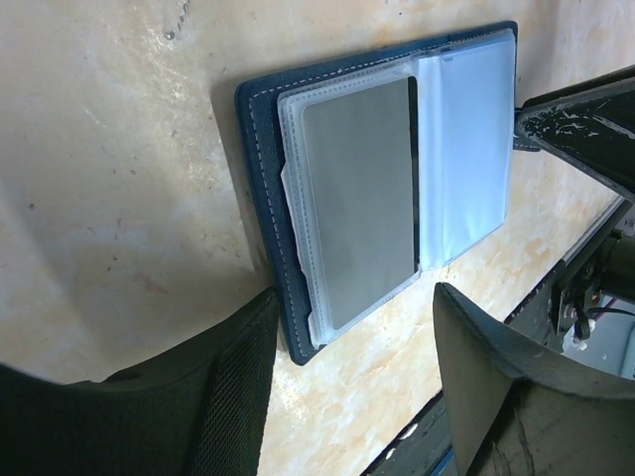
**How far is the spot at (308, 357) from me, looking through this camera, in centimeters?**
16.6 centimeters

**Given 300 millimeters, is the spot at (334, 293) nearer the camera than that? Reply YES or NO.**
YES

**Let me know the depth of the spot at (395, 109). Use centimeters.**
15.1 centimeters

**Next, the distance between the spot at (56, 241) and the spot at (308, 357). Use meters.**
0.094 meters

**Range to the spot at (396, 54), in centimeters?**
14.8 centimeters

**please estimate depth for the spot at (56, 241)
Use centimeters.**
10.7 centimeters

